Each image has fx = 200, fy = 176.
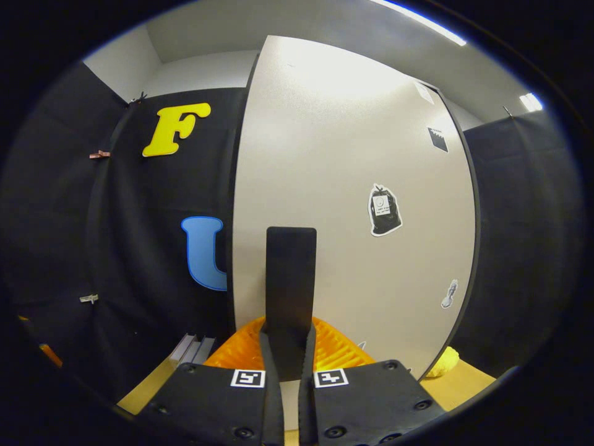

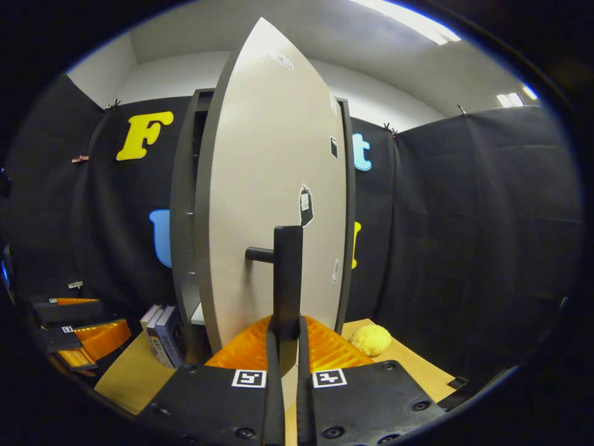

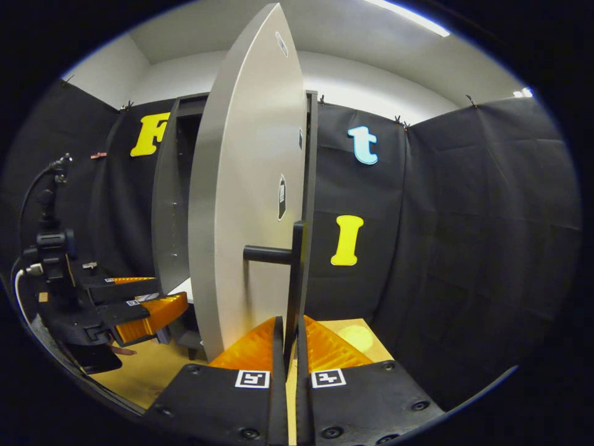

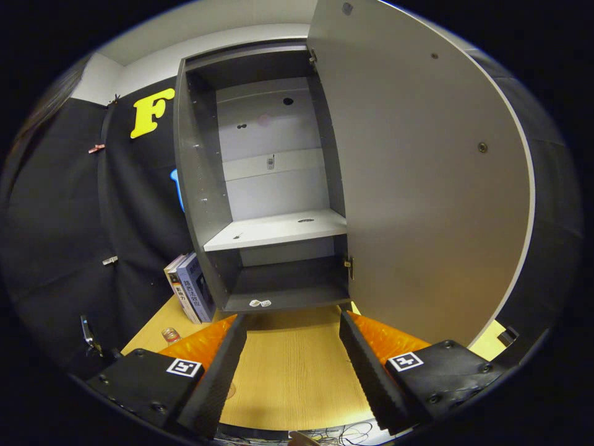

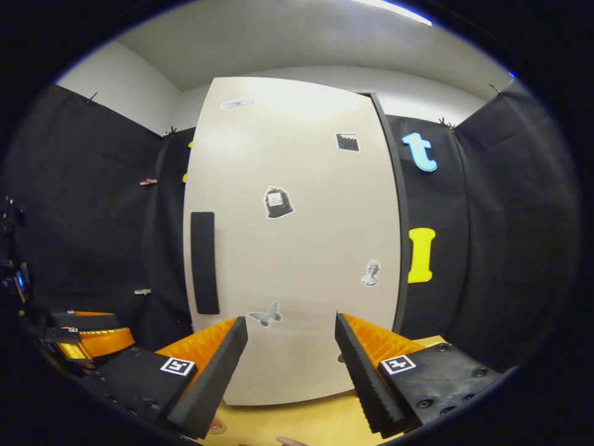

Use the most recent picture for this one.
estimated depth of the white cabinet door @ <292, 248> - 27 cm
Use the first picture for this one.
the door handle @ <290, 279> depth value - 12 cm
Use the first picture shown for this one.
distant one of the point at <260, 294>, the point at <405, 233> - The point at <405, 233>
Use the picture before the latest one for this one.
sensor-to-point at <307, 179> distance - 60 cm
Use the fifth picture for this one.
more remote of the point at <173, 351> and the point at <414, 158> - The point at <414, 158>
